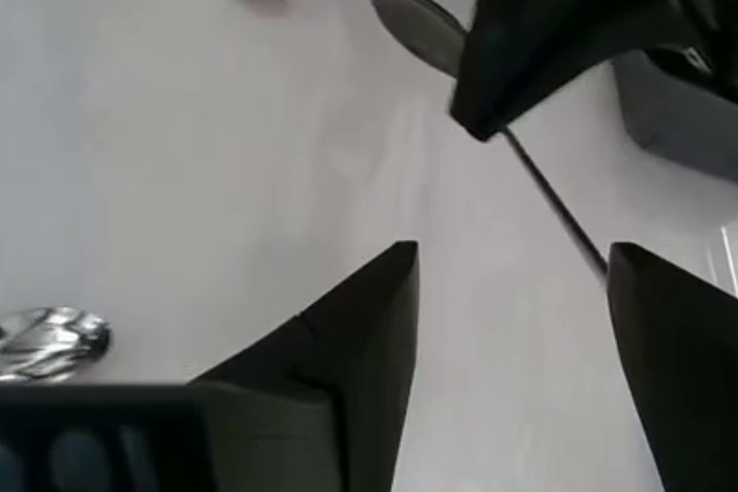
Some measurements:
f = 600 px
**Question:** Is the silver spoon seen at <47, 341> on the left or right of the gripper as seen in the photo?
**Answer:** Left

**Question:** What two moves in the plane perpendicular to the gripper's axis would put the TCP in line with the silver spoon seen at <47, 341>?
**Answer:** Left by 17.2 centimetres / down by 9.1 centimetres

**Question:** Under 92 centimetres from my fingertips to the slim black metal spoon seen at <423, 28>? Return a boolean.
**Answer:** True

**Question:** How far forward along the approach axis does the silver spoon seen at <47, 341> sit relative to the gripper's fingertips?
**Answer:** 9.8 centimetres

